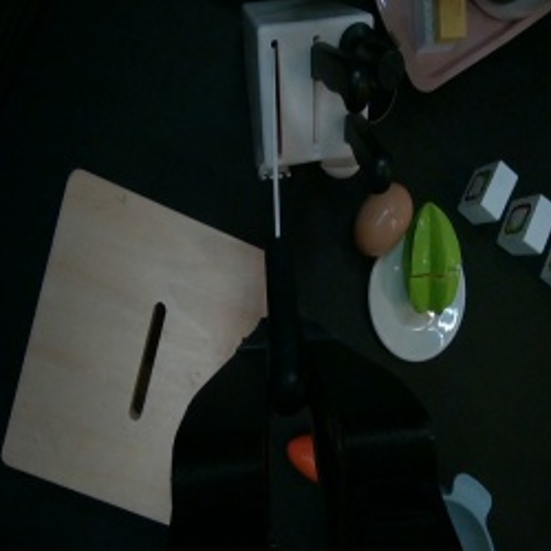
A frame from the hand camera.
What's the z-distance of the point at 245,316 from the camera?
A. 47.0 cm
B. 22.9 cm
B
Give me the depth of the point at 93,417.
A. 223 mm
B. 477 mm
A
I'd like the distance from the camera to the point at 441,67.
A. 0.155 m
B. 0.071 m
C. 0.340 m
C
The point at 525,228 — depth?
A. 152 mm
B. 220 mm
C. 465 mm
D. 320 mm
D
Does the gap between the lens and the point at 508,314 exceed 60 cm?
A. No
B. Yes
A
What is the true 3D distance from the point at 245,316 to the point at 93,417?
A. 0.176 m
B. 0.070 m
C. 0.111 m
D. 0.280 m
C
